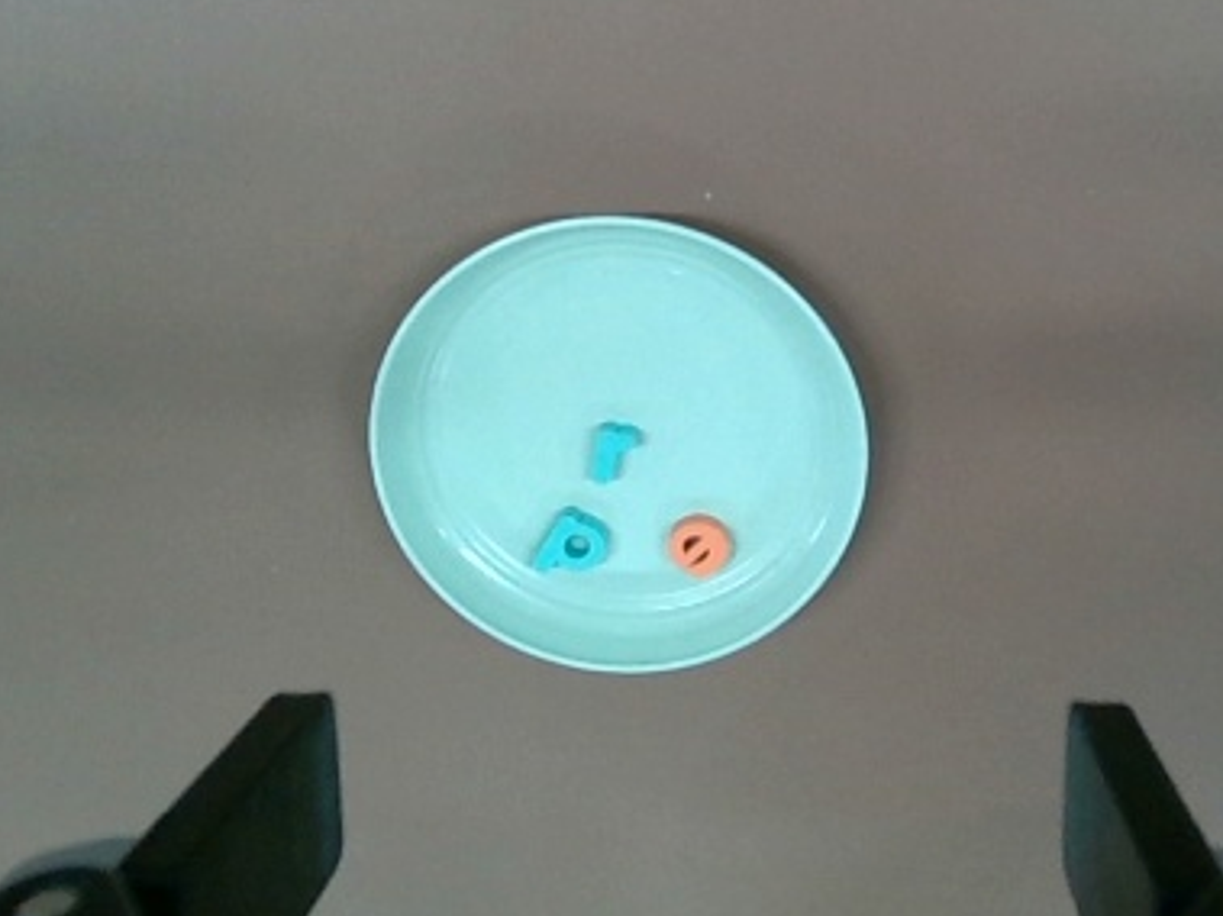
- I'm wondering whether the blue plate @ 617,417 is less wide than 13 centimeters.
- no
